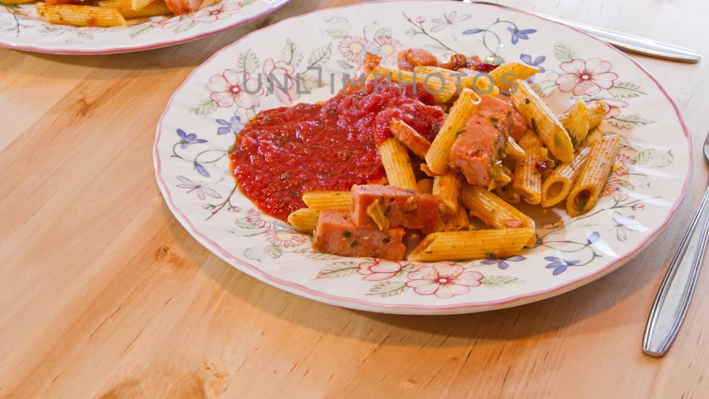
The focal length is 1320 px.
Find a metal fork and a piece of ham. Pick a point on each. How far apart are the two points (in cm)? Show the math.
Metal fork: pixel (697, 232), depth ≈ 59.6 cm
Piece of ham: pixel (356, 238), depth ≈ 57.3 cm
Difference in the image plane ≈ 15.3 cm
Depth difference = 59.6 − 57.3 = 2.3 cm
Total distance = √(difference in the image plane² + depth difference²) = √(15.3² + 2.3²) = 15.5 cm
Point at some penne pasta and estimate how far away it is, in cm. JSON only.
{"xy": [471, 244], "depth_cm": 57.4}
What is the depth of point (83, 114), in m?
0.70
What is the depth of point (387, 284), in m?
0.55
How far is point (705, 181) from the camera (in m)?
0.64
